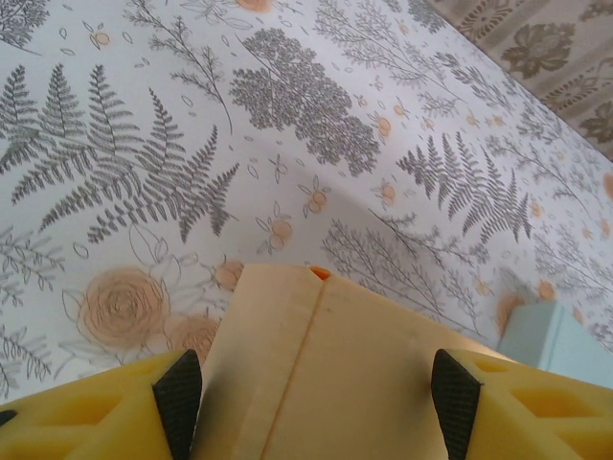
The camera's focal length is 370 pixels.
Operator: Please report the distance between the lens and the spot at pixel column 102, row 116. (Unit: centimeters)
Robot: 20.9
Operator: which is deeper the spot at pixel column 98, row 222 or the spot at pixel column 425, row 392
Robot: spot at pixel column 98, row 222
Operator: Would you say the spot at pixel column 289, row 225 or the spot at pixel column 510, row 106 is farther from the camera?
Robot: spot at pixel column 510, row 106
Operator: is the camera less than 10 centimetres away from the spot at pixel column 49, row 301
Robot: No.
